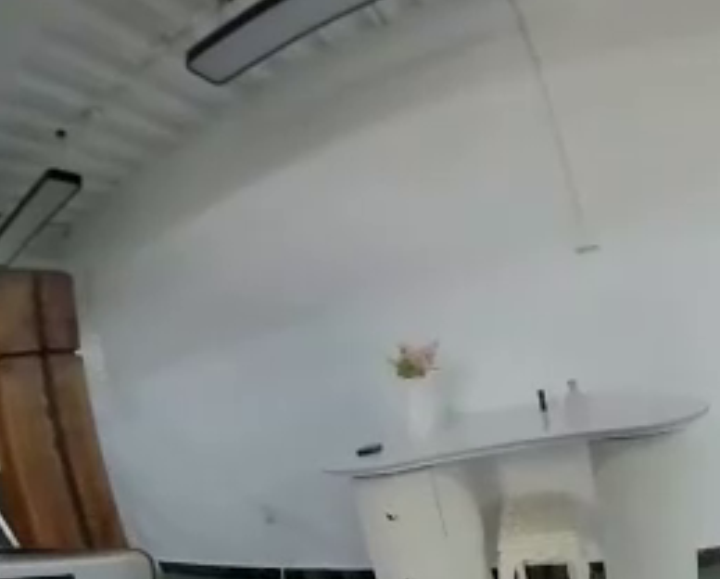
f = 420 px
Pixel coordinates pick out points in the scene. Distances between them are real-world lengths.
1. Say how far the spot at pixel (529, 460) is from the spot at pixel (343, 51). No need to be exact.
2.0 m
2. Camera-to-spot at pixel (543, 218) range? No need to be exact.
1.4 m
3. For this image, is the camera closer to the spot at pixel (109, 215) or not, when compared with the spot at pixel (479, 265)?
no
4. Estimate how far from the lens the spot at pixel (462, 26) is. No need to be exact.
1.7 m
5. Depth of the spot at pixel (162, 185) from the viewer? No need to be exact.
2.5 m
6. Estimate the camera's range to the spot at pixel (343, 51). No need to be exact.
2.0 m
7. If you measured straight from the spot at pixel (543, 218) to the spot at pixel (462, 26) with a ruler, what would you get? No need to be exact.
0.9 m
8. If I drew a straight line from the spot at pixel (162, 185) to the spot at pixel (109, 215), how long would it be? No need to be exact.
0.6 m
